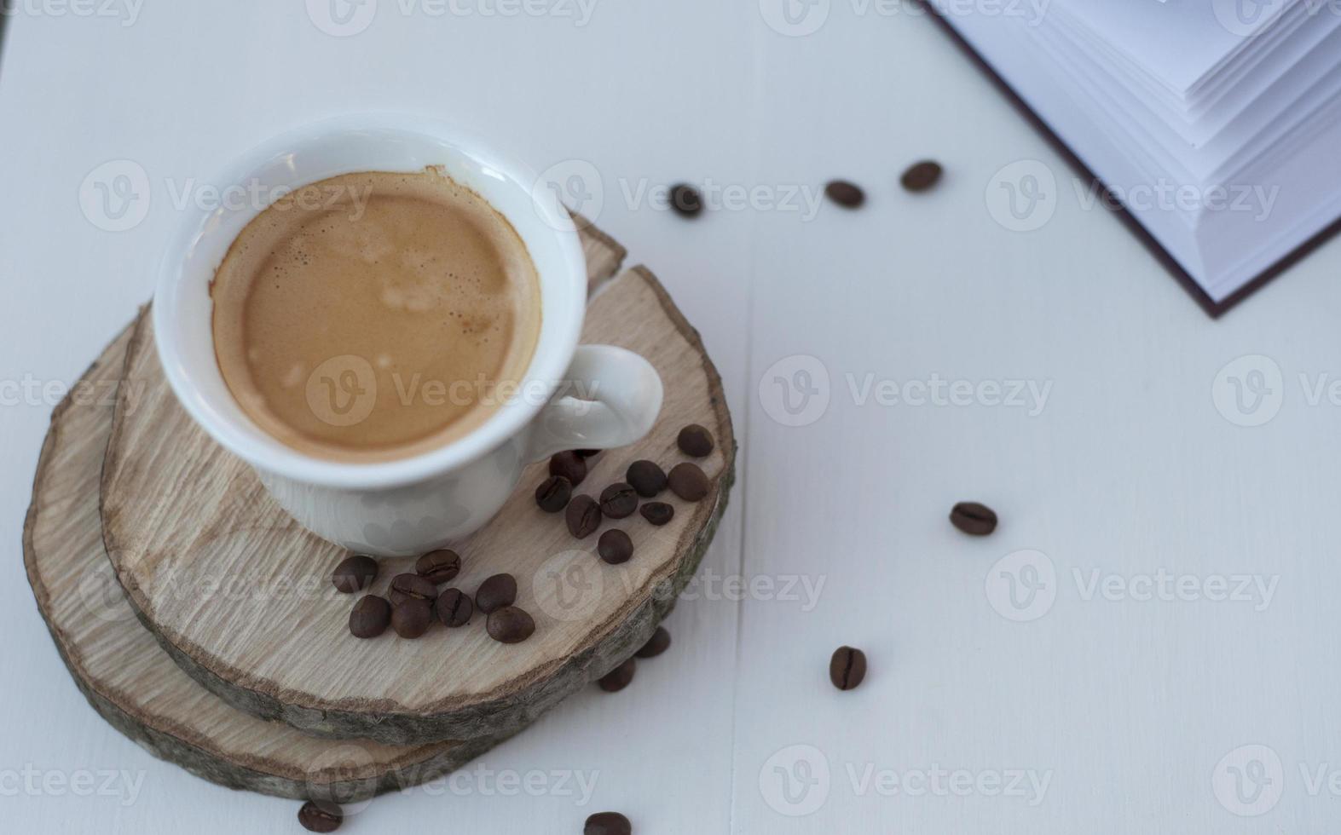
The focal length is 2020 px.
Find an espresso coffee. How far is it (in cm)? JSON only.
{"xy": [374, 313], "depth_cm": 39.5}
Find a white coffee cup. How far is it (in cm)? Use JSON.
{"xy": [463, 461], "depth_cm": 36.9}
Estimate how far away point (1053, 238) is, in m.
0.498
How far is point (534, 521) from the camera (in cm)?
42.4
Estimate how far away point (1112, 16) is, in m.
0.452
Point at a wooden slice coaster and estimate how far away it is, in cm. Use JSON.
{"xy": [295, 612], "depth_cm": 40.9}
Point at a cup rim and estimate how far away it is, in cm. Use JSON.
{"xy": [397, 467], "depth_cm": 36.8}
